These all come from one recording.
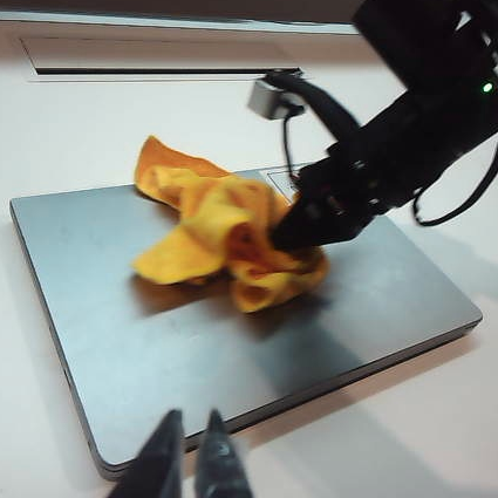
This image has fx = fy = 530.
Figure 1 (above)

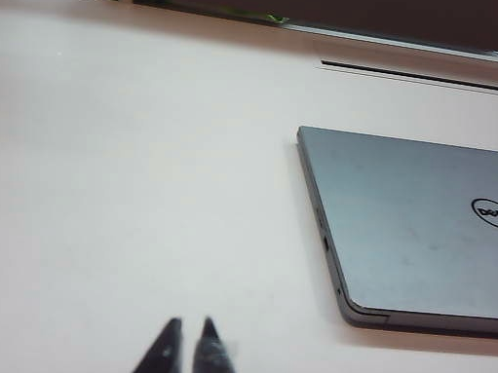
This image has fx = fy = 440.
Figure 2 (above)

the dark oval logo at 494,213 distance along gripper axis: 258 mm
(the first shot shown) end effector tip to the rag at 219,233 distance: 287 mm
